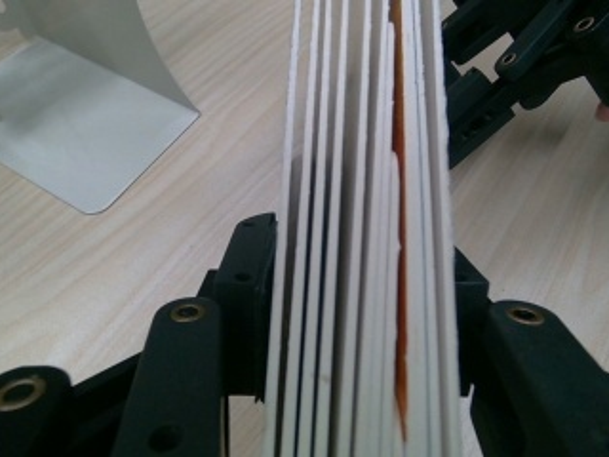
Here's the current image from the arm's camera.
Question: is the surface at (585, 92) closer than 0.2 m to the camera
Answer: No

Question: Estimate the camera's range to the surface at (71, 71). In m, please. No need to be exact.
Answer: 0.25 m

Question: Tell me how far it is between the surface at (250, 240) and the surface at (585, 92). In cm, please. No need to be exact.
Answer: 27 cm

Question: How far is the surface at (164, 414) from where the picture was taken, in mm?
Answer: 52 mm

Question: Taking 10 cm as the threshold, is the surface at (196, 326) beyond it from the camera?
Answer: No

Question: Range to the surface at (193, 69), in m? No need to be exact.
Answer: 0.26 m

